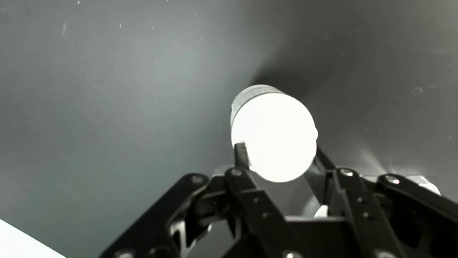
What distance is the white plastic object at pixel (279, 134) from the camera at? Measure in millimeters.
167 mm

